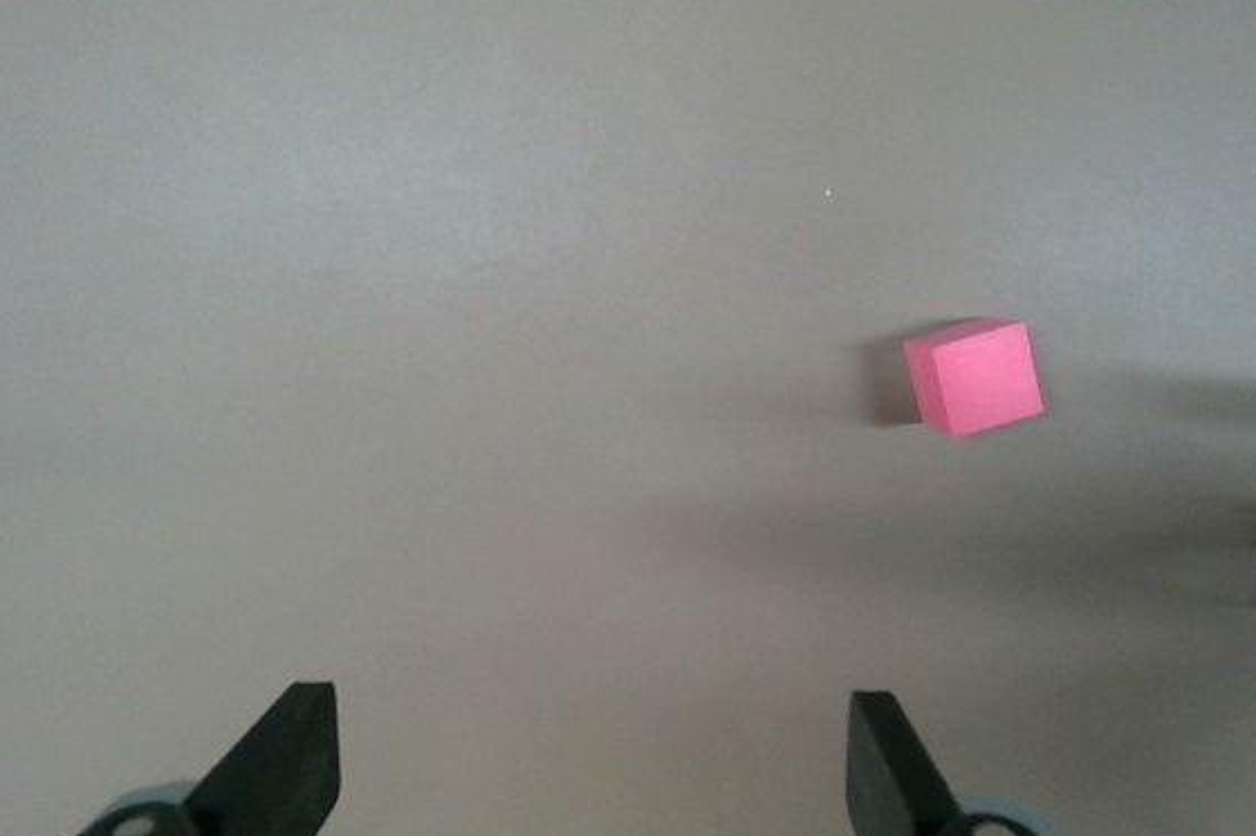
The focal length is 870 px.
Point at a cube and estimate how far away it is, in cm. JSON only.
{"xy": [972, 368], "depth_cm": 53.8}
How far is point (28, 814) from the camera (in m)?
0.644
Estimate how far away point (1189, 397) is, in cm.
59.9
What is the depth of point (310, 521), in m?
0.611
